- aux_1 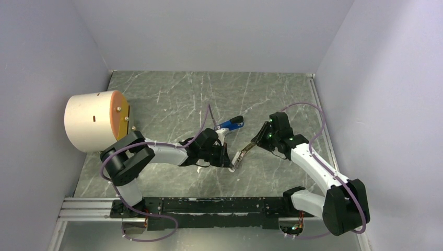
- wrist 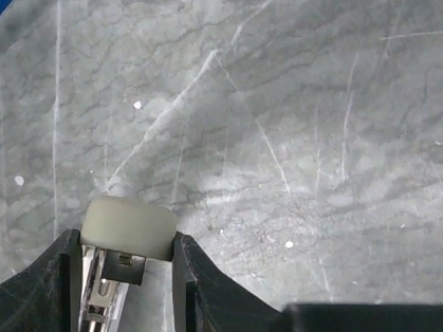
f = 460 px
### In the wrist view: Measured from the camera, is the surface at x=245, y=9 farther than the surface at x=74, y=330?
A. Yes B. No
A

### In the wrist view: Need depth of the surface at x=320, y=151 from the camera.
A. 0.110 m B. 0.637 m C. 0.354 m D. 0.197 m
D

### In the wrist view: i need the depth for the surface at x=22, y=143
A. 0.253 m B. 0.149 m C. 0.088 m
A

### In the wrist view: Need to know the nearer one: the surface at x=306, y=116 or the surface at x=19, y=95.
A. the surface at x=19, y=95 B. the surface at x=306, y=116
B

